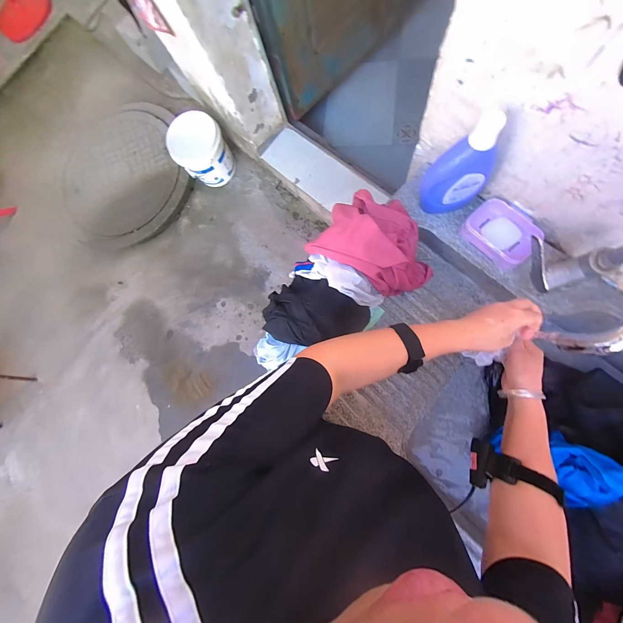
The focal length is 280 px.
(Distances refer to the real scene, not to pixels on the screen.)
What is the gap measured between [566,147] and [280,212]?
128.8 centimetres

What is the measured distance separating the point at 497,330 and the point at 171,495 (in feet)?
1.354

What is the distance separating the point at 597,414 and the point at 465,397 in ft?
0.739

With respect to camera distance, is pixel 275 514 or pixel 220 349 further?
pixel 220 349

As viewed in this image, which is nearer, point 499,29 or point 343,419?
point 499,29

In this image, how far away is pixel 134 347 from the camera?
5.418 ft

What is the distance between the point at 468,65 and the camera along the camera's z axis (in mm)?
396

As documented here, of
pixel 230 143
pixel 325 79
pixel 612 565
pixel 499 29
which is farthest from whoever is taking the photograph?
pixel 230 143

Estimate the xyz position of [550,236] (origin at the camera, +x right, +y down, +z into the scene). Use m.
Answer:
(0.443, -0.139, 0.523)

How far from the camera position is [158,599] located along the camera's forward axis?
13.8 centimetres

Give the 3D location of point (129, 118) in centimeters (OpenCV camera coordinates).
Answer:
(-105.2, -111.6, 163.7)

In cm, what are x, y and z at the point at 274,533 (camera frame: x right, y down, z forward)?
(-2.5, 15.0, 19.1)

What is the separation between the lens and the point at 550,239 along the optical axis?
0.524 metres

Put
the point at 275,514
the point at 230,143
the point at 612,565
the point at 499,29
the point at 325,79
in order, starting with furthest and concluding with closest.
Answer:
the point at 230,143, the point at 325,79, the point at 612,565, the point at 499,29, the point at 275,514

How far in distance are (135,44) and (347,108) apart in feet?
4.121

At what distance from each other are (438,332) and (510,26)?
1.231 ft

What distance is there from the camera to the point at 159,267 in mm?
1632

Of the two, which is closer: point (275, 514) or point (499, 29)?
point (275, 514)

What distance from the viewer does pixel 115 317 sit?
1663mm

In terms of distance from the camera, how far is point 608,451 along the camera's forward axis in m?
0.523

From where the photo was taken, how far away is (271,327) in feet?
1.784

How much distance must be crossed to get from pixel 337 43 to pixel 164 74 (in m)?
1.106

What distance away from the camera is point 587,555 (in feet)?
1.693
